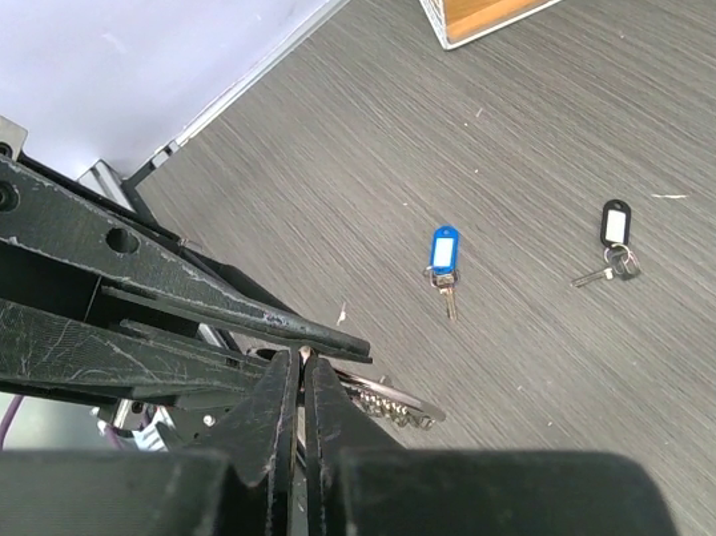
Shove the black tag located at [618, 212] toward the blue tag located at [446, 238]: does it go left or right in this picture?

Left.

Scanning the photo from its left edge to its right, does the centre come after or before the black tag located at [618, 212]?

Before.

